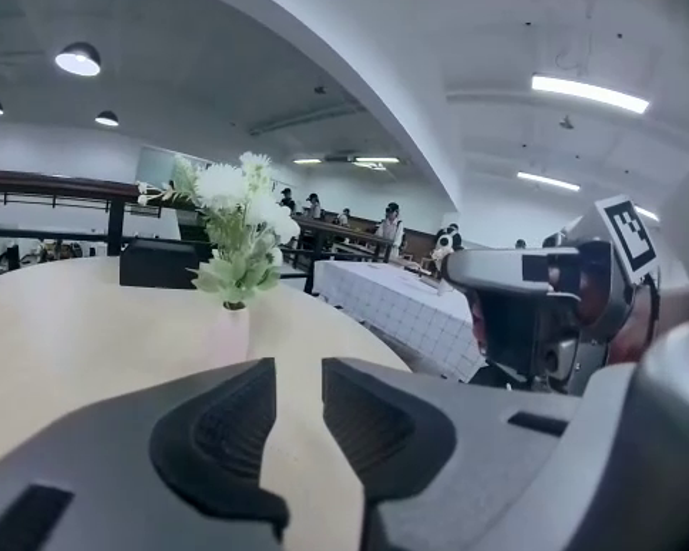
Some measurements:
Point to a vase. x=232, y=329
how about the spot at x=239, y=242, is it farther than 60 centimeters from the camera no
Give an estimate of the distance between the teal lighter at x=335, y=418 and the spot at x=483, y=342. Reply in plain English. This image doesn't seem to have a teal lighter in it.
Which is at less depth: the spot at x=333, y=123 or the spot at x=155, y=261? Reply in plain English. Between the spot at x=333, y=123 and the spot at x=155, y=261, the lens is nearest to the spot at x=155, y=261.
